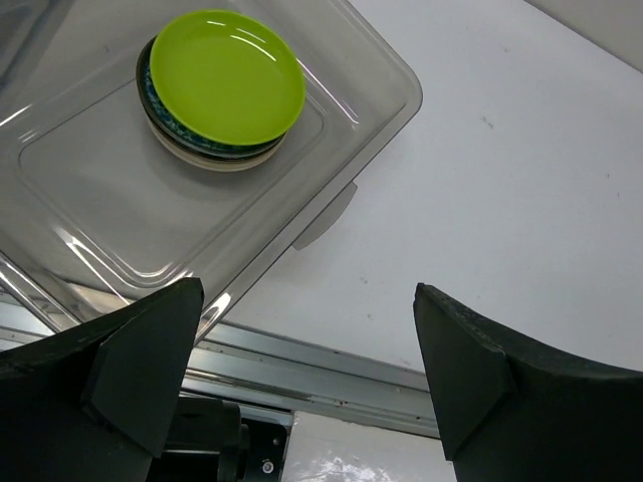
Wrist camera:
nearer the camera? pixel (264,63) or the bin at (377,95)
pixel (264,63)
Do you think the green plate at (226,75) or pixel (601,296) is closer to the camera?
green plate at (226,75)
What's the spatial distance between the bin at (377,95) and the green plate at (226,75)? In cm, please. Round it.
22
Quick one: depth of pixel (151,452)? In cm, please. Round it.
11
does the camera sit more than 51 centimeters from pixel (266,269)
No
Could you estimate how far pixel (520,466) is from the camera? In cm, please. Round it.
7
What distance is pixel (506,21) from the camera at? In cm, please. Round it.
68
